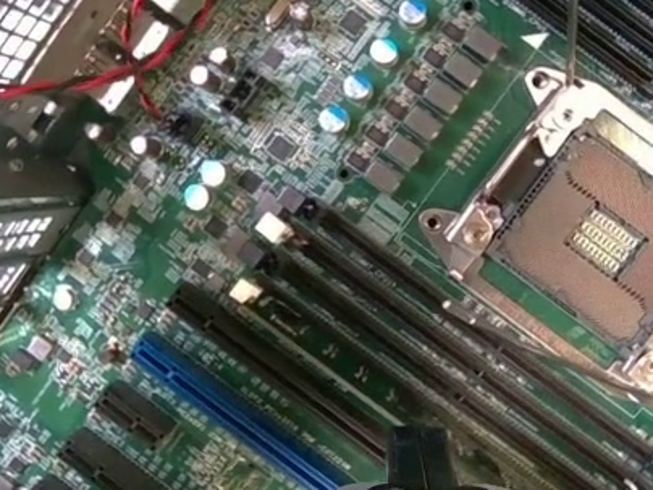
**Report the depth value at the empty processor socket at (610, 240). [m] Answer in a sentence.**
I'd estimate 0.199 m.

**Give the depth of the point at (76, 450) relative to the camera. [m] Answer in a sentence.**
That's 0.213 m.

**Distance of the point at (244, 277) from the lens? [m] Tell me briefly.**
Depth: 0.213 m.

